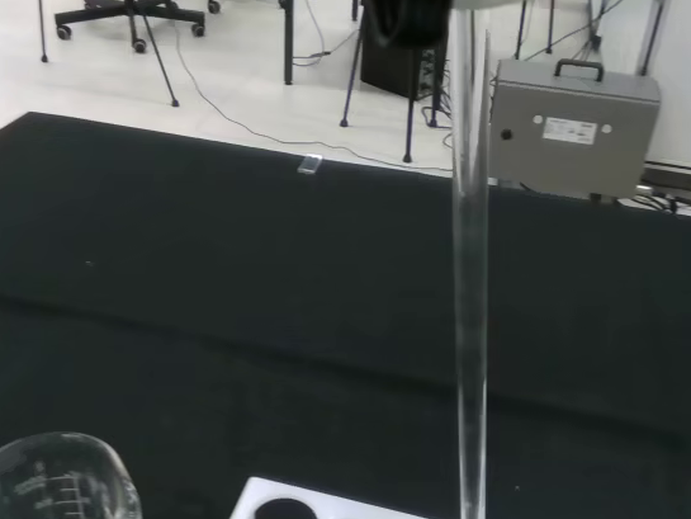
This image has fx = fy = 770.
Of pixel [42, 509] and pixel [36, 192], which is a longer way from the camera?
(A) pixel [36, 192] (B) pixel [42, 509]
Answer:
(A)
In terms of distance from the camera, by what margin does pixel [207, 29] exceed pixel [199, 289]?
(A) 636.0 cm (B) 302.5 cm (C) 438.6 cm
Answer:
(B)
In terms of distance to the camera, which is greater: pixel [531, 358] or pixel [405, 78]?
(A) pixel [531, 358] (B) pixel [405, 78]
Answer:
(B)
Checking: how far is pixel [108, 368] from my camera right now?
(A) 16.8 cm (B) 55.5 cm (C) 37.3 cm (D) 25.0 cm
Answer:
(B)
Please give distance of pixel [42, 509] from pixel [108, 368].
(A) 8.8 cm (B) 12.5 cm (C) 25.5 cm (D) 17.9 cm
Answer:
(D)
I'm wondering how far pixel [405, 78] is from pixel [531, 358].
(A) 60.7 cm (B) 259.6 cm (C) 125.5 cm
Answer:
(B)
